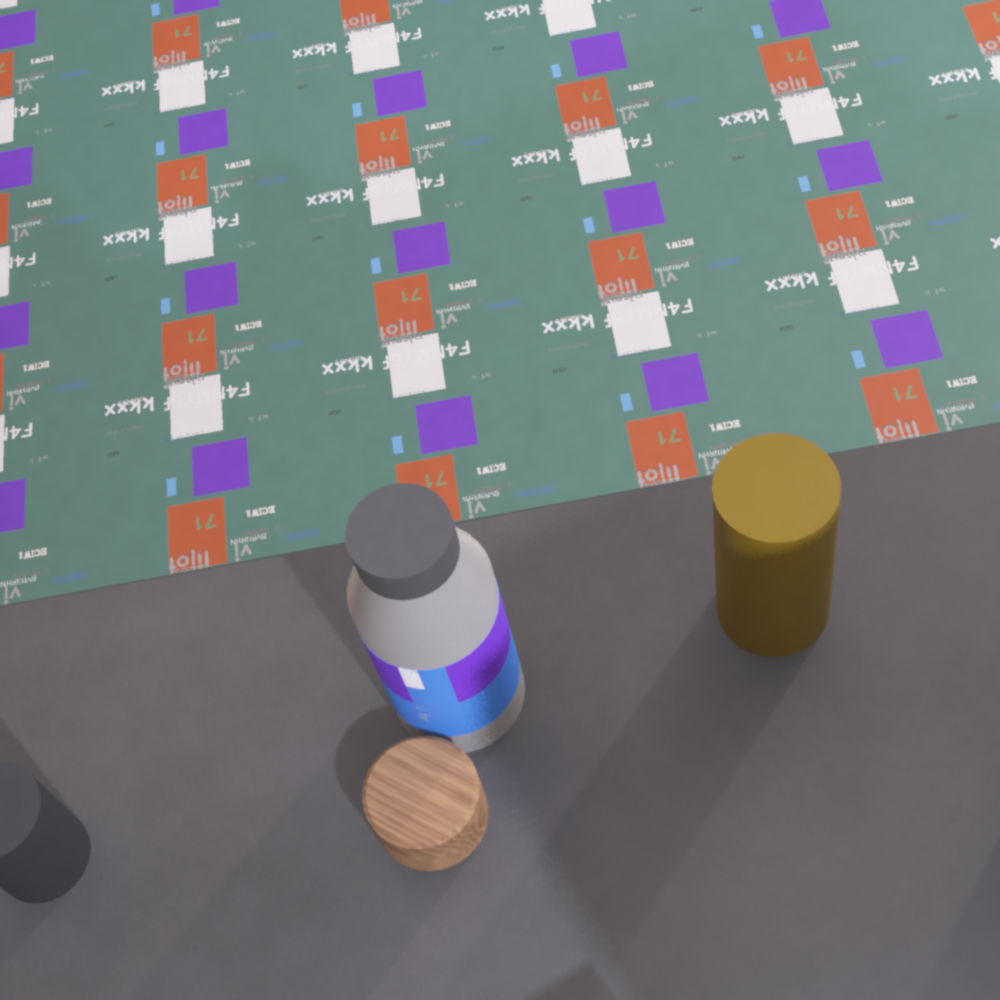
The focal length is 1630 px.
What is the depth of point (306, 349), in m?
1.636
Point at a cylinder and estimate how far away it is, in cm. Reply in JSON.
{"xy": [775, 542], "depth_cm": 46.4}
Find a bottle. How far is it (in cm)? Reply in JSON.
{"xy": [432, 618], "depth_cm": 45.5}
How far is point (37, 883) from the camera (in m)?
0.507
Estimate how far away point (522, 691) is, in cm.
53.1
